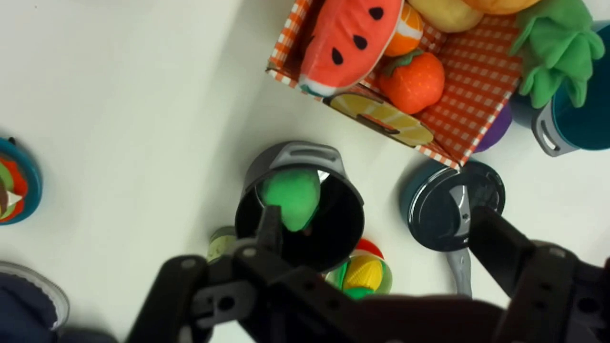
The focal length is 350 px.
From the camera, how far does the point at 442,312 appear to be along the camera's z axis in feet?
0.30

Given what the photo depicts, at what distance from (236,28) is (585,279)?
307 millimetres

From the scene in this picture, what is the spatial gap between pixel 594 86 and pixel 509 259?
30.9cm

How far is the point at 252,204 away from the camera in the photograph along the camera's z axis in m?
0.32

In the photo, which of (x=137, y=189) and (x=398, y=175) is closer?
(x=137, y=189)

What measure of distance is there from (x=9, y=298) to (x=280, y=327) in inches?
15.85

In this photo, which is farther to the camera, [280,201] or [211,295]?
[280,201]

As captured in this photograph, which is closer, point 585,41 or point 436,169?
point 585,41

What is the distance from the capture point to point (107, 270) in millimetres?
392

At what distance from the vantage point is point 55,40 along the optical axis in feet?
1.00

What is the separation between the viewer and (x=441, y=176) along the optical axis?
0.36 metres

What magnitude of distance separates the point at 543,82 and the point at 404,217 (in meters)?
0.20

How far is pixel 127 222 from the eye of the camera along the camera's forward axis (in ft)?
1.23

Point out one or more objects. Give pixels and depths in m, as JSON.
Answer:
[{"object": "watermelon toy", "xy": [346, 46], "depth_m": 0.219}]

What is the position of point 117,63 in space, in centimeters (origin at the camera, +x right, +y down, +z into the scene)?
(-17.2, -10.0, 31.8)

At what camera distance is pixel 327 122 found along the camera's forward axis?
1.186 ft

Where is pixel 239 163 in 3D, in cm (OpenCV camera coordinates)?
(-7.0, -1.0, 36.6)

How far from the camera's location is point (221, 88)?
1.105ft
